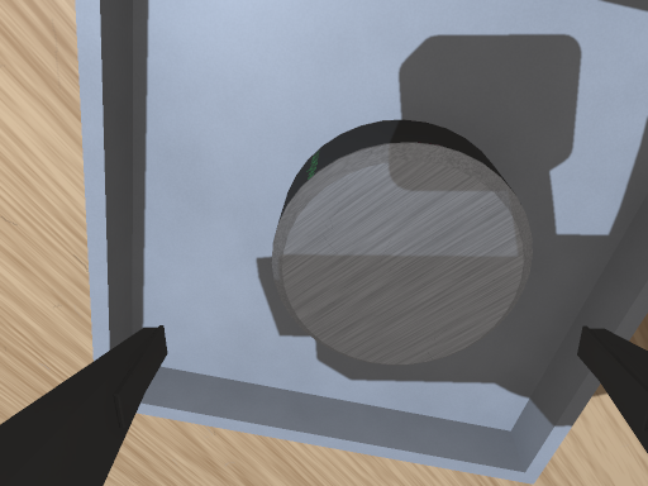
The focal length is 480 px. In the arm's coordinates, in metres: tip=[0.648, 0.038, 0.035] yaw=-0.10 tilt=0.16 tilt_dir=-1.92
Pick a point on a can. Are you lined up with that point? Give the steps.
Can: at (400, 244)
Going straight down, the gripper lands at: (367, 268)
Gap right in the image ≈ 0.010 m
Gap up in the image ≈ 0.009 m
Image right, in the arm's axes = (cos(yaw), sin(yaw)) = (cos(-0.10), sin(-0.10)) = (0.995, -0.100)
Image up, in the arm's axes = (-sin(yaw), cos(yaw)) = (0.100, 0.995)
Move = gap right · image right + gap up · image up = 0.010 · (0.995, -0.100) + 0.009 · (0.100, 0.995) = (0.011, 0.008) m
Goal = tip + move = (0.648, 0.038) + (0.011, 0.008) = (0.659, 0.046) m
Distance to move = √(0.011² + 0.008²) = 0.014 m
Lined up (within 0.02 m)? 0.014 < 0.02, so yes
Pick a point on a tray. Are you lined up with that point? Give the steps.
Tray: at (233, 151)
Going straight down, the gripper lands at: (367, 268)
Gap right in the image ≈ -0.049 m
Gap up in the image ≈ 0.027 m
Image right, in the arm's axes = (cos(yaw), sin(yaw)) = (cos(-0.10), sin(-0.10)) = (0.995, -0.100)
Image up, in the arm's axes = (-sin(yaw), cos(yaw)) = (0.100, 0.995)
Move = gap right · image right + gap up · image up = -0.049 · (0.995, -0.100) + 0.027 · (0.100, 0.995) = (-0.046, 0.032) m
Goal = tip + move = (0.648, 0.038) + (-0.046, 0.032) = (0.602, 0.070) m
Distance to move = √((-0.046)² + 0.032²) = 0.056 m
Lined up (within 0.02 m)? 0.056 ≥ 0.02, so no
